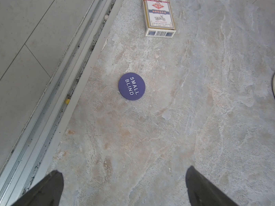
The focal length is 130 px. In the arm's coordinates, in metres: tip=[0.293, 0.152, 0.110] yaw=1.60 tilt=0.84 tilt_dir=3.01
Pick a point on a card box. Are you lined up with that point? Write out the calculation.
Card box: at (158, 14)
Spot straight below the gripper: (113, 163)
Gap right in the image: about 0.082 m
Gap up in the image: about 0.257 m
Image right, in the arm's axes = (cos(yaw), sin(yaw)) = (cos(1.60), sin(1.60)) = (-0.029, 1.000)
Image up, in the arm's axes = (-sin(yaw), cos(yaw)) = (-1.000, -0.029)
Move = gap right * image right + gap up * image up = 0.082 * (-0.029, 1.000) + 0.257 * (-1.000, -0.029) = (-0.259, 0.075) m
Target = tip + move = (0.293, 0.152) + (-0.259, 0.075) = (0.034, 0.227) m
Length of the move = sqrt((-0.259)^2 + 0.075^2) = 0.270 m
Lined up (within 0.02 m)? 0.270 >= 0.02, so no
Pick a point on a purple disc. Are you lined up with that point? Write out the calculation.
Purple disc: at (131, 86)
Spot straight below the gripper: (113, 163)
Gap right in the image: about 0.026 m
Gap up in the image: about 0.112 m
Image right, in the arm's axes = (cos(yaw), sin(yaw)) = (cos(1.60), sin(1.60)) = (-0.029, 1.000)
Image up, in the arm's axes = (-sin(yaw), cos(yaw)) = (-1.000, -0.029)
Move = gap right * image right + gap up * image up = 0.026 * (-0.029, 1.000) + 0.112 * (-1.000, -0.029) = (-0.113, 0.023) m
Target = tip + move = (0.293, 0.152) + (-0.113, 0.023) = (0.180, 0.175) m
Length of the move = sqrt((-0.113)^2 + 0.023^2) = 0.115 m
Lined up (within 0.02 m)? 0.115 >= 0.02, so no
